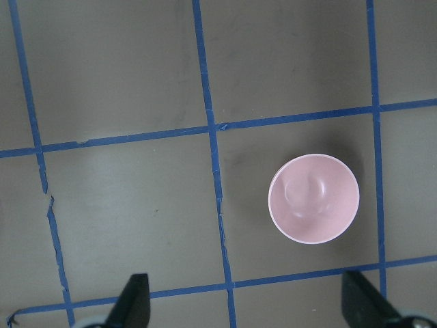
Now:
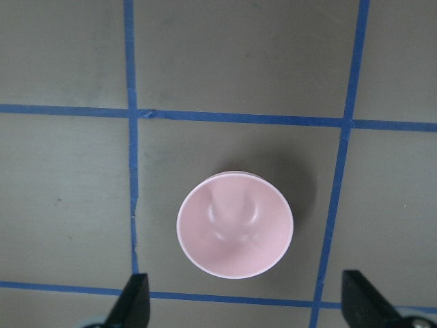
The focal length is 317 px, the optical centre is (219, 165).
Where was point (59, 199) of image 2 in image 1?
[157, 210]
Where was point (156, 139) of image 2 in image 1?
[232, 145]
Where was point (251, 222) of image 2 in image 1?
[317, 200]
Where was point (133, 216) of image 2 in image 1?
[220, 214]
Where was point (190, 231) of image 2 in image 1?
[275, 212]
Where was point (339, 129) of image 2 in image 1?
[371, 114]
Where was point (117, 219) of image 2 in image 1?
[206, 219]
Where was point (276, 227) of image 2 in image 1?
[342, 196]
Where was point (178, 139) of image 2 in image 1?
[249, 142]
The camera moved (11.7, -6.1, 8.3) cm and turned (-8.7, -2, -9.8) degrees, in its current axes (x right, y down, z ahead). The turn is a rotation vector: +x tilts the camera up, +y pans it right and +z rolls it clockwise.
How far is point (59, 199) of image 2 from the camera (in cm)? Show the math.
Match in image 1: (157, 210)
Lens distortion: small
With the camera's turn undone = (157, 210) rotated by (8.7, 2, 9.8) degrees = (166, 152)
Disparity in x = 166 − 59 = 107 px
Pixels from centre = 166 − 219 = -53 px
Depth = (focal length × move right − pixels from centre × move ahead) / disparity = (317 × 11.7 − (-53) × 8.3) / 107 = (3708.9 − (-439.9)) / 107 = 4148.8 / 107 = 38.8 cm
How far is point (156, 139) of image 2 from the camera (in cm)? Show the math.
Match in image 1: (232, 145)
Lens distortion: small
With the camera's turn undone = (232, 145) rotated by (8.7, 2, 9.8) degrees = (251, 100)
Disparity in x = 251 − 156 = 95 px
Pixels from centre = 251 − 219 = 32 px
Depth = (focal length × move right − pixels from centre × move ahead) / disparity = (317 × 11.7 − 32 × 8.3) / 95 = (3708.9 − 265.6) / 95 = 3443.3 / 95 = 36.2 cm
